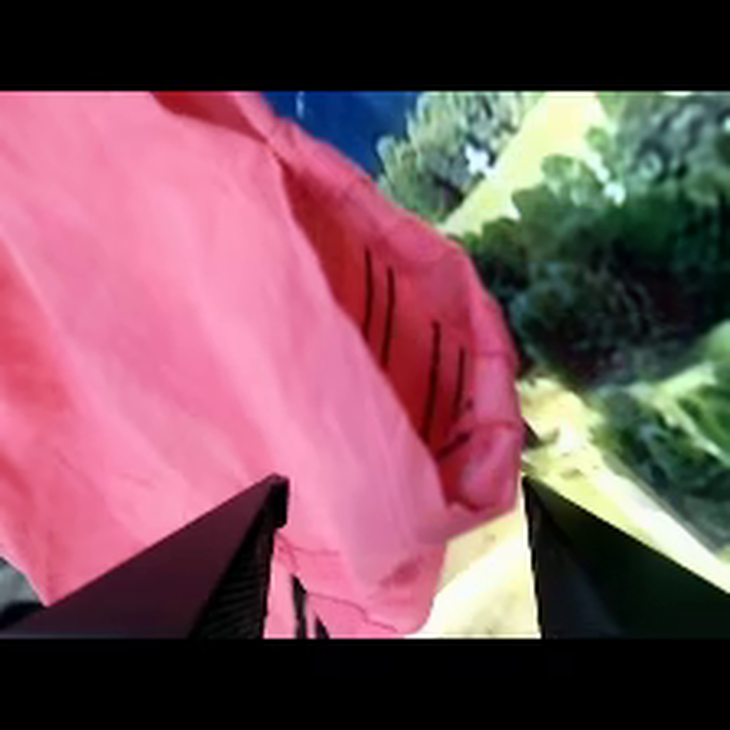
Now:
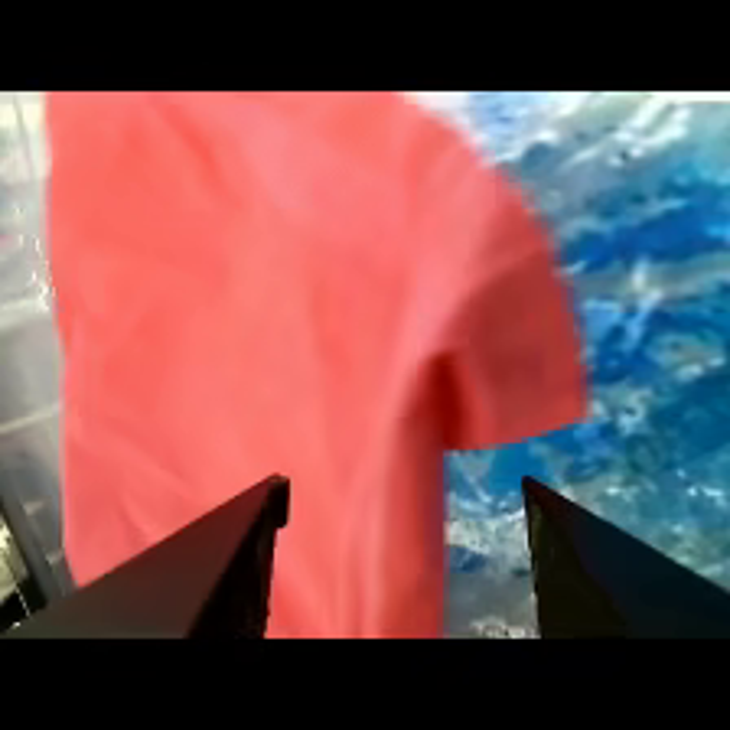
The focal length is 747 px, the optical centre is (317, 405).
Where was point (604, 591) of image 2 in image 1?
on the gripper
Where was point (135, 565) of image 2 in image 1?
on the gripper
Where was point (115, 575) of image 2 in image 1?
on the gripper
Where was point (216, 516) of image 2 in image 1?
on the gripper
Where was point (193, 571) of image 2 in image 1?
on the gripper
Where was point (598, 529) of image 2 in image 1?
on the gripper
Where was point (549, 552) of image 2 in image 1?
on the gripper
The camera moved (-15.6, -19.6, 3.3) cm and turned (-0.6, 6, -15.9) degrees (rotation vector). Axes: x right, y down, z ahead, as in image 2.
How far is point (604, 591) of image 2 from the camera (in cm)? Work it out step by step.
Match in image 1: it moves with the camera, so can't triangulate
Depth: about 11.8 cm
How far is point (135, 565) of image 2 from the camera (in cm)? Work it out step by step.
Match in image 1: it moves with the camera, so can't triangulate
Depth: about 12.1 cm
